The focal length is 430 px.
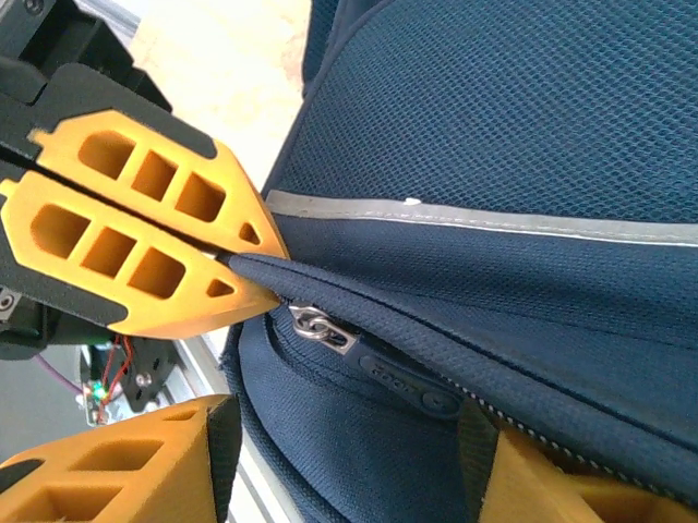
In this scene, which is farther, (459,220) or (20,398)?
(20,398)

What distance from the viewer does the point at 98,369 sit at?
43.4 cm

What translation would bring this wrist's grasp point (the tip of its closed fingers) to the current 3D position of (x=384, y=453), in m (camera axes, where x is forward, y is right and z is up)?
(0.011, 0.009, -0.014)

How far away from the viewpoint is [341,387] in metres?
0.110

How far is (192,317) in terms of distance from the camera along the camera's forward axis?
104 mm

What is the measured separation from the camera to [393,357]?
95 mm

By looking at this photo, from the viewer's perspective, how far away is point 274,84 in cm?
34.1

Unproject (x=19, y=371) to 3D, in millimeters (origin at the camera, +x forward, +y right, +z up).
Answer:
(555, -427, -146)

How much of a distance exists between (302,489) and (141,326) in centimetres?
6.2

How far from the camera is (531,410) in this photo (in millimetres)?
64

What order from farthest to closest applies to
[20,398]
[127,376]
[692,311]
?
[20,398], [127,376], [692,311]

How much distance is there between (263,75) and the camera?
1.150ft

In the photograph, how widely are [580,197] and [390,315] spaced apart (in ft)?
0.178

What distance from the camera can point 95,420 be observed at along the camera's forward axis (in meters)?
0.386

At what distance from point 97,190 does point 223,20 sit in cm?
37.3

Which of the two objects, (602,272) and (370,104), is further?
(370,104)

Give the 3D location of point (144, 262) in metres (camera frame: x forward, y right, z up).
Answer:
(0.101, -0.048, -0.001)

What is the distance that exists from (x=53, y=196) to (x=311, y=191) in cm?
7.2

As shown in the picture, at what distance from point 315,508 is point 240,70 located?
0.356 meters

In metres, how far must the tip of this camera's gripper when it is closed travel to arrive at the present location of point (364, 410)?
0.015

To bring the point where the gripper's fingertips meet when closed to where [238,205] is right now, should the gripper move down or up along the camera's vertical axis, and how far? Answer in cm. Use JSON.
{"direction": "up", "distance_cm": 4.7}

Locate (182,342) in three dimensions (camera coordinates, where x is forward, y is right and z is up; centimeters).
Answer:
(35.8, -13.7, -7.0)

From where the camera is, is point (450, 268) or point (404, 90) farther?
point (404, 90)

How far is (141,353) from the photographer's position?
0.376 m

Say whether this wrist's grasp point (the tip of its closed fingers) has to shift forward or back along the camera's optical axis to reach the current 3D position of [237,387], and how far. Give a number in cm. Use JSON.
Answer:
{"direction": "forward", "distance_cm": 4.0}

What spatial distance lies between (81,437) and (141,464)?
0.011 meters

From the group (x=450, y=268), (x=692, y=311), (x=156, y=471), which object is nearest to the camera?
(x=156, y=471)
